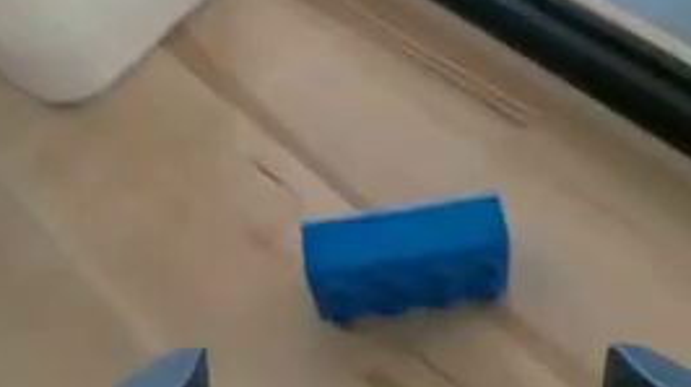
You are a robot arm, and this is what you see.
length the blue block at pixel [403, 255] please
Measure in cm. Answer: 6.3 cm
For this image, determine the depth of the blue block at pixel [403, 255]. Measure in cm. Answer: 25.8 cm
